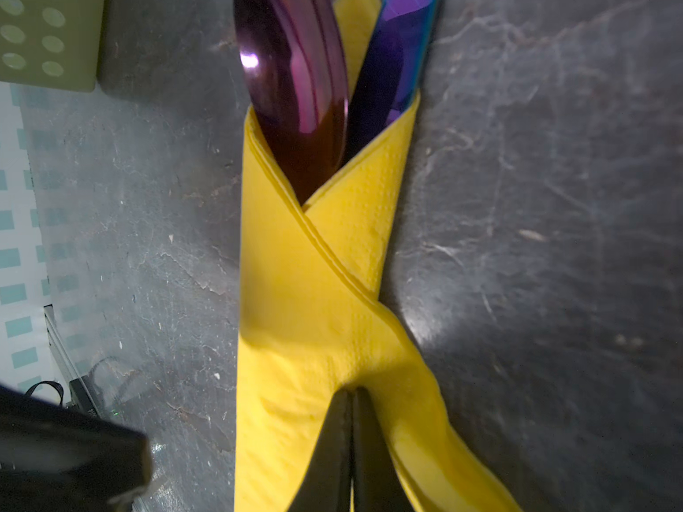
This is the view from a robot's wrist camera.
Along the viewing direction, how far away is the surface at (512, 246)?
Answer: 0.063 m.
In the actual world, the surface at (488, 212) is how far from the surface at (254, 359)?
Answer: 0.090 m.
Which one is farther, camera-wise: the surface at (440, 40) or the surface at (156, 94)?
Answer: The surface at (156, 94).
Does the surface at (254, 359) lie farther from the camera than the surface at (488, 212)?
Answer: Yes.
